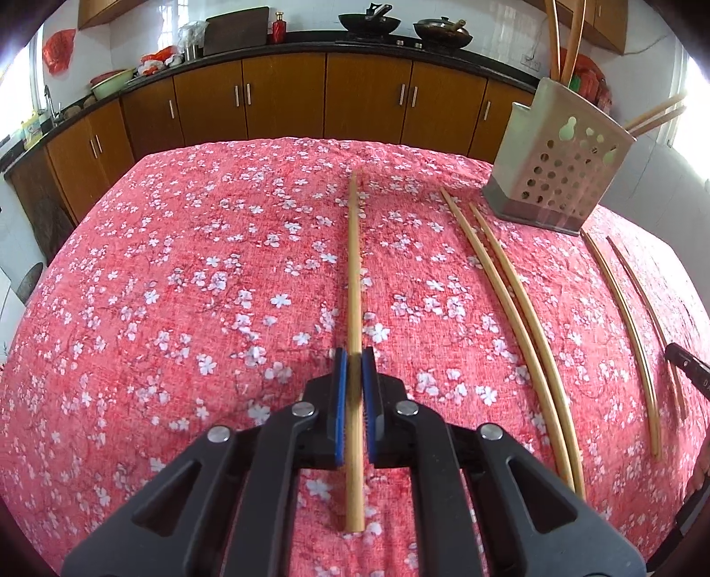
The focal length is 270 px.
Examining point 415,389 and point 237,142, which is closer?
point 415,389

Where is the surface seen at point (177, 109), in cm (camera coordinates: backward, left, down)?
(-93.4, 89.2, -91.3)

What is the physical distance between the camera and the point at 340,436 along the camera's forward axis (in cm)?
7.2

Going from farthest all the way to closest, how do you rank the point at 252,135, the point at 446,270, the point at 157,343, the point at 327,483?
the point at 252,135, the point at 446,270, the point at 157,343, the point at 327,483

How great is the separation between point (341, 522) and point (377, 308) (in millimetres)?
113

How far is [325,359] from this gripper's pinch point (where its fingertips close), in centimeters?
1.4

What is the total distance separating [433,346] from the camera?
141mm

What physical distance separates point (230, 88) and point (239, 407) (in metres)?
1.382

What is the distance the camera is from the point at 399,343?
141 mm

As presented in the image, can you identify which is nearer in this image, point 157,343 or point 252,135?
point 157,343

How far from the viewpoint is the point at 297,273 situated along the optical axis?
16.5 cm

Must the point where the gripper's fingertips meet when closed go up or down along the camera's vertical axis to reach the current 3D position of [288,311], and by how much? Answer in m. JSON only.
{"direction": "up", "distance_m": 0.023}

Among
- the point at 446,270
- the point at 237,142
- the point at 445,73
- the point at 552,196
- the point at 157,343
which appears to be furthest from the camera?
the point at 445,73

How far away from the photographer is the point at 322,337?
0.140m

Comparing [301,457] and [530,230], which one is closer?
[301,457]

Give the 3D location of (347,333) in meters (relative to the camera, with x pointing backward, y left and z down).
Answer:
(-0.139, 0.004, 0.023)

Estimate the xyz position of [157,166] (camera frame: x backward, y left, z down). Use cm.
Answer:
(-26.0, 25.7, -16.2)

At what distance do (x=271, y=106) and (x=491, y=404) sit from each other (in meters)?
1.369

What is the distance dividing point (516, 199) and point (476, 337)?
15.3cm

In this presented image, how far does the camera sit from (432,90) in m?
0.985

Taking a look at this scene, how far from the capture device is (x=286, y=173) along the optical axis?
0.796 feet

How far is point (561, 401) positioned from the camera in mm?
115

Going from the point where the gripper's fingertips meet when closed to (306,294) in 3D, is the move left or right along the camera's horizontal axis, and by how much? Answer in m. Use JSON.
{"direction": "left", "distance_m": 0.027}

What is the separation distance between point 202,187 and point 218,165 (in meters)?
0.048

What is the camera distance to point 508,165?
0.205 meters

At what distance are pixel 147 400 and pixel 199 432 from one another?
37 mm

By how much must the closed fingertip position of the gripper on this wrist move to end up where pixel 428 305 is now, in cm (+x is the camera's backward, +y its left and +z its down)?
(-2.8, -4.4, -2.5)
